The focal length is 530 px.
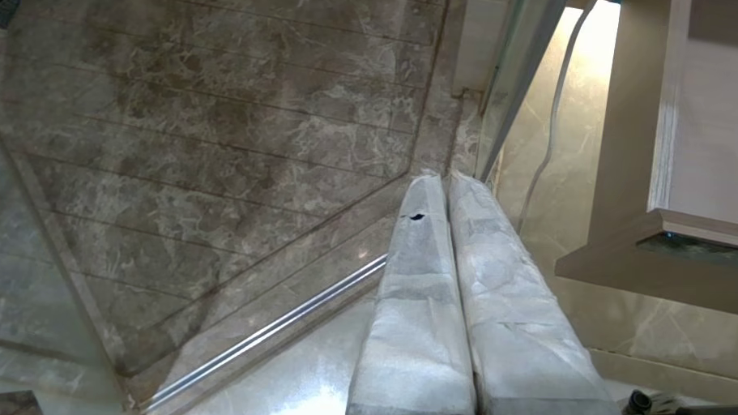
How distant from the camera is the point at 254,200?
0.761 metres

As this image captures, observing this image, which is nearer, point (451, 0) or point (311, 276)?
point (311, 276)

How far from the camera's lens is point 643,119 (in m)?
0.439

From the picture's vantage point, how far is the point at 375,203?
75.2cm

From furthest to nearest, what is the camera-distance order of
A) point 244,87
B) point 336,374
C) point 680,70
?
point 244,87, point 336,374, point 680,70

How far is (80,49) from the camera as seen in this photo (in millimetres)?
852

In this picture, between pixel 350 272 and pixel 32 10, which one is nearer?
pixel 350 272

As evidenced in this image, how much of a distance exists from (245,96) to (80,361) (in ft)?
1.419

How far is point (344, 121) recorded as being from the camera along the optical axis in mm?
790

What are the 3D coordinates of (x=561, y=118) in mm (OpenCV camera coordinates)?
(299, -136, 800)

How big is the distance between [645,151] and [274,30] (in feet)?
1.996

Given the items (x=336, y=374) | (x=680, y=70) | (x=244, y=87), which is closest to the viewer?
(x=680, y=70)

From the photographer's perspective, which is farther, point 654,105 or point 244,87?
point 244,87

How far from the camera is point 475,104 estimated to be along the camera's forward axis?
0.771 m

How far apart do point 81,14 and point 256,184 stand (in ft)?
1.373

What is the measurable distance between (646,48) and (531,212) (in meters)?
0.329

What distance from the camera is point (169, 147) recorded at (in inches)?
31.20

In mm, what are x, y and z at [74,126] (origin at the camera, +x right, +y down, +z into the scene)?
(-442, -121, 814)

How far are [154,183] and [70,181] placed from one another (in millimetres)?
125

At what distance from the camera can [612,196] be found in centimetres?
46.8

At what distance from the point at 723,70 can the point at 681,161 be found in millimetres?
118

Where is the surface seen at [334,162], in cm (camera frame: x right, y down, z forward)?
(-4.9, -6.3, 77.2)

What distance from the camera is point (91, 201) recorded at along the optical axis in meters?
0.776
